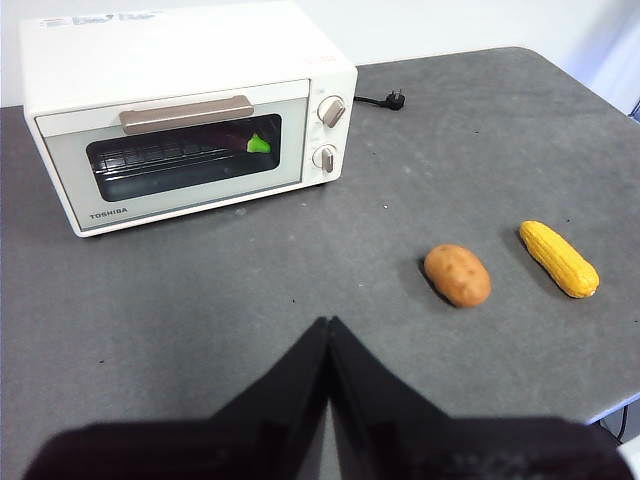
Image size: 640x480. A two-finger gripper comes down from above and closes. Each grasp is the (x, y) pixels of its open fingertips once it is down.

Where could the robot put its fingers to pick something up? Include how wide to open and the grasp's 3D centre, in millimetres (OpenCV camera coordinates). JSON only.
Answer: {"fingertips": [[434, 296], [494, 289]], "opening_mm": 81, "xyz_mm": [171, 65, 566]}

